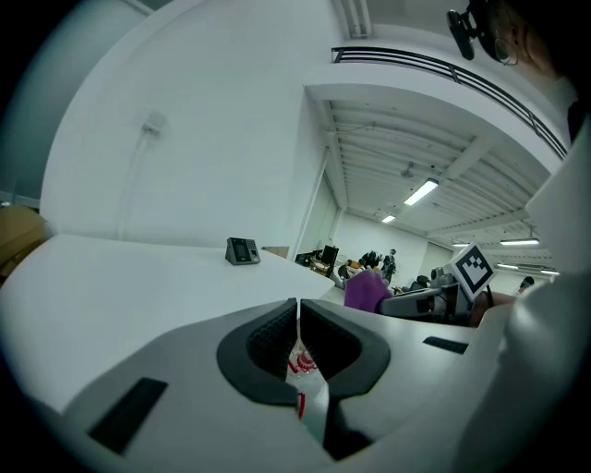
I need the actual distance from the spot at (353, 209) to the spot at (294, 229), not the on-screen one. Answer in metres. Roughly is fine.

About 3.60 metres, straight-line.

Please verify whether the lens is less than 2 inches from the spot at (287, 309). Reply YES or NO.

NO

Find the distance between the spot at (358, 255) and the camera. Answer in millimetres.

4301 millimetres, roughly.

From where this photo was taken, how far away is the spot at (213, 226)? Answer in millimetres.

808 millimetres, roughly.

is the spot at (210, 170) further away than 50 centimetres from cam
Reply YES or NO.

YES

